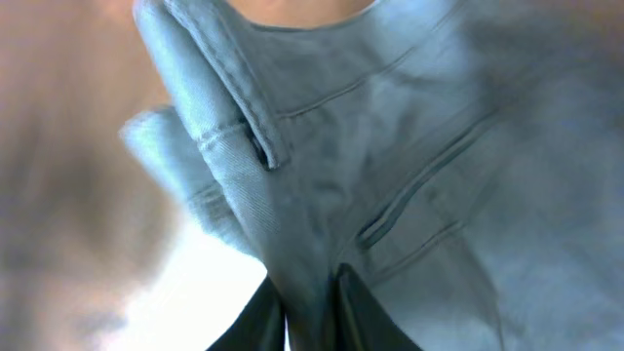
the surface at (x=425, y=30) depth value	20.2 centimetres
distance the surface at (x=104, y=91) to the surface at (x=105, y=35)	4.2 centimetres
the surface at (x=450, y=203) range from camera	19.9 centimetres
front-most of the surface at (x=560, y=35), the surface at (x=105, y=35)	the surface at (x=560, y=35)
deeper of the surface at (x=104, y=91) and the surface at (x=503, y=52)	the surface at (x=104, y=91)
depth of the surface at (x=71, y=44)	23.9 centimetres
